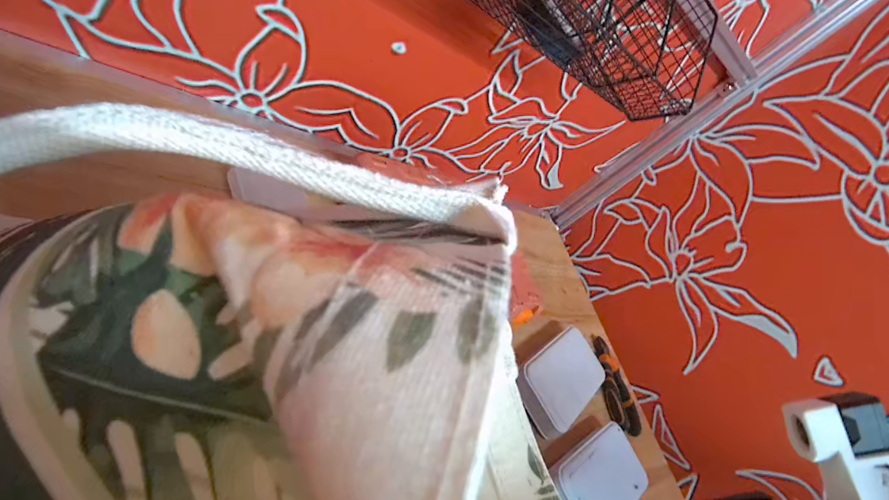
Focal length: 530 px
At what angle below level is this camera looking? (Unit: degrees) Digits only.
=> 30
